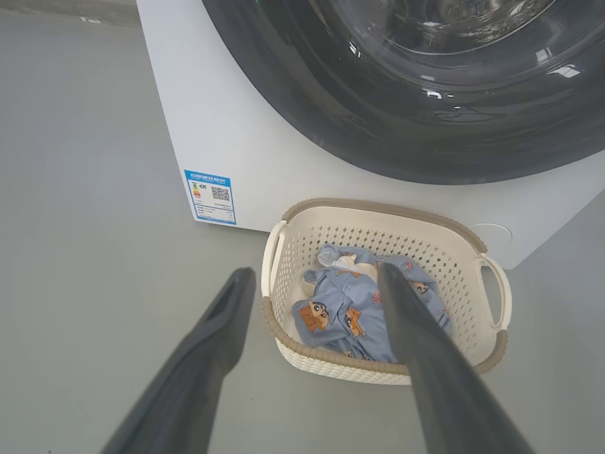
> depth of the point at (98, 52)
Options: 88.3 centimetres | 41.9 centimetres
88.3 centimetres
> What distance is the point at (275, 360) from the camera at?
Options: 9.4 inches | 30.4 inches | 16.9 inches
16.9 inches
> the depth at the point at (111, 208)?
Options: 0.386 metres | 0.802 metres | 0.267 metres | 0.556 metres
0.556 metres
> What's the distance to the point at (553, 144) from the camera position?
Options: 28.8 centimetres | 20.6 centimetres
28.8 centimetres
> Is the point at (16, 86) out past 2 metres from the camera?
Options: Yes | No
No
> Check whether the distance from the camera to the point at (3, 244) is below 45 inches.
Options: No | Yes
Yes
